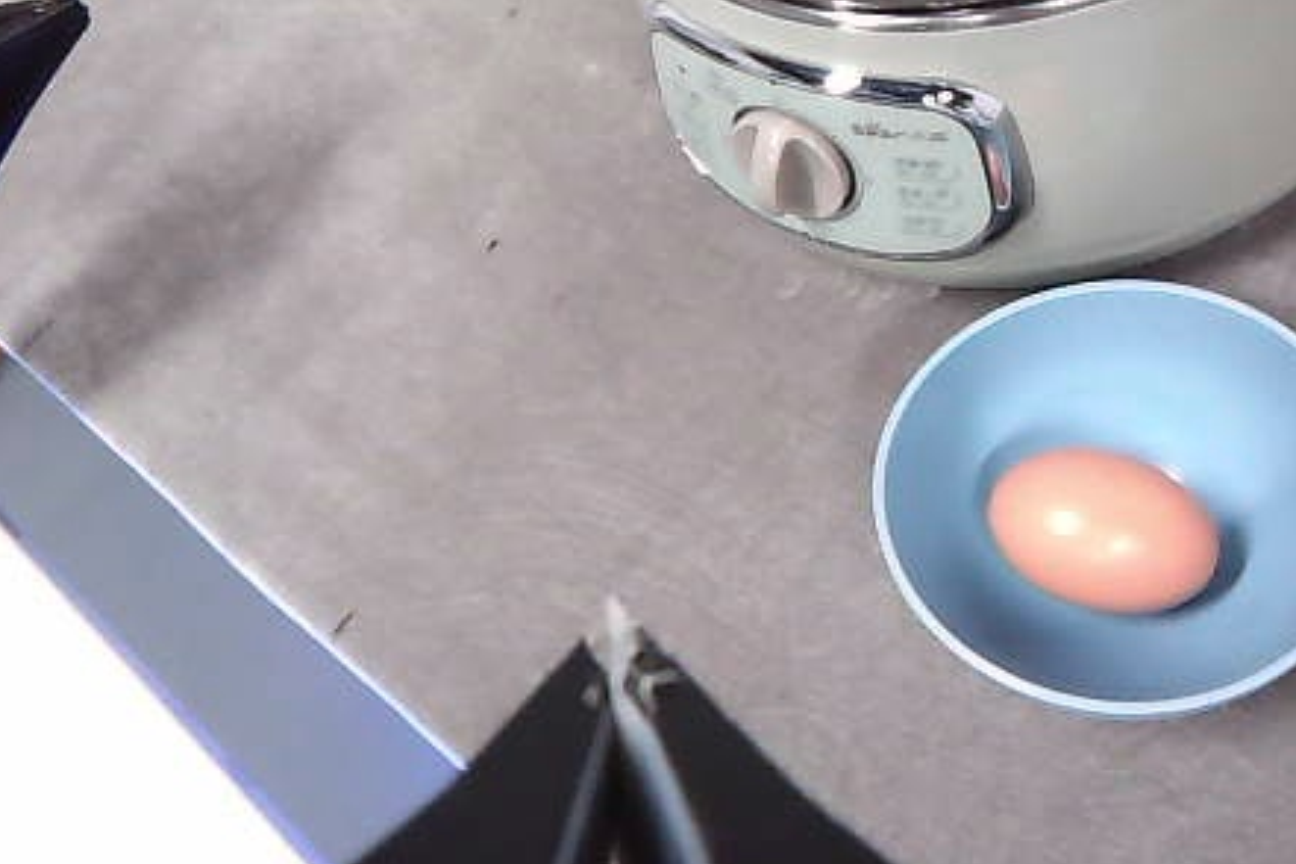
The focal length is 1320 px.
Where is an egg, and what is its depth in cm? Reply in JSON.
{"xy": [1097, 527], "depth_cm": 34.9}
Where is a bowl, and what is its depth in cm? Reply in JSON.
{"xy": [1168, 374], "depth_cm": 37.3}
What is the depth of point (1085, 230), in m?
0.37
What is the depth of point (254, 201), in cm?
57.0
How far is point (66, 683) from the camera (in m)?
0.49
